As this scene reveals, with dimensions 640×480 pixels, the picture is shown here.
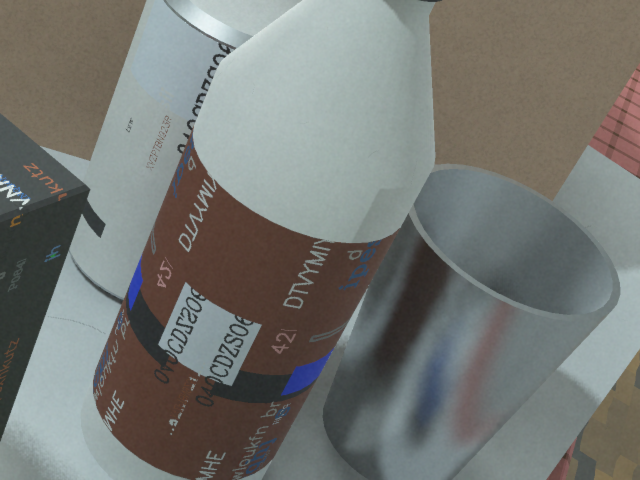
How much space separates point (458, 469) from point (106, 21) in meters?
0.222

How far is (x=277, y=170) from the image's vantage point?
308 millimetres

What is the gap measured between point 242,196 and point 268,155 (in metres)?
0.015

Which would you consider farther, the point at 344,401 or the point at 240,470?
the point at 344,401

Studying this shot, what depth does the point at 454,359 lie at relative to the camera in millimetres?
380

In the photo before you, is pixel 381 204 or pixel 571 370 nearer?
pixel 381 204

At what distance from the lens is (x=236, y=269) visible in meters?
0.326

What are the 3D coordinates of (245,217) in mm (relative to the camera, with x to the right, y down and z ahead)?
(-20, -6, 317)

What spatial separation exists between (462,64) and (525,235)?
9.5 centimetres

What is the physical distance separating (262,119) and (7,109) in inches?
8.70

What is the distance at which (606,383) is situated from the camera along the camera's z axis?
1.755 ft

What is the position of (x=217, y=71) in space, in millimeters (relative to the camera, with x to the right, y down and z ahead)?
(-28, -46, 326)

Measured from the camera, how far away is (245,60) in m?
0.318

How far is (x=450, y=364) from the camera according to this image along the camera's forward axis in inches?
15.05

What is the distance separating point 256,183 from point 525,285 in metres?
0.157

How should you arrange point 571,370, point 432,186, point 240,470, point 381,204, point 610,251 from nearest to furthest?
point 381,204, point 240,470, point 432,186, point 571,370, point 610,251

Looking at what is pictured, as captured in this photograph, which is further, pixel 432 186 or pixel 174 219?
pixel 432 186

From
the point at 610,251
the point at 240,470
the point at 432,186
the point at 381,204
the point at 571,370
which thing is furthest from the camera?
the point at 610,251

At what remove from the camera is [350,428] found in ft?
1.380

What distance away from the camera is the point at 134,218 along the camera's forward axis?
42.3cm

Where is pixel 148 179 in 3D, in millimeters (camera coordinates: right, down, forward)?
(-60, -21, 414)

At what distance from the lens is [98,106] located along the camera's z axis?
0.495 m

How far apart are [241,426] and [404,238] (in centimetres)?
8.0
